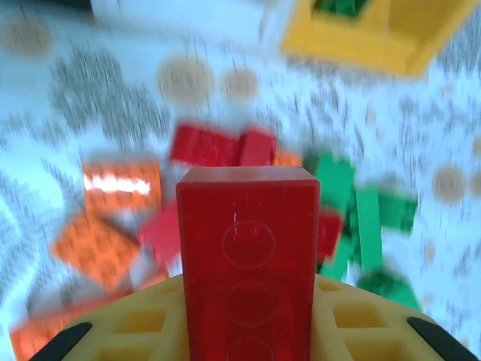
is the red block at pixel (249,218) closer to the camera than the red lego at pixel (331,221) or farther? one word please
closer
Which way across the photo must the red block at pixel (249,218) be dragged so that it reaches the red lego at pixel (331,221)? Answer right or left.
right
To place the orange brick at pixel (89,244) at the red block at pixel (249,218), which direction across the image would it travel, left or right?
right
Depth check: is the red block at pixel (249,218) closer to or farther from the camera than the orange brick at pixel (89,244) is? Answer closer or farther.
closer
Is the orange brick at pixel (89,244) less than 0.057 metres wide?
Yes
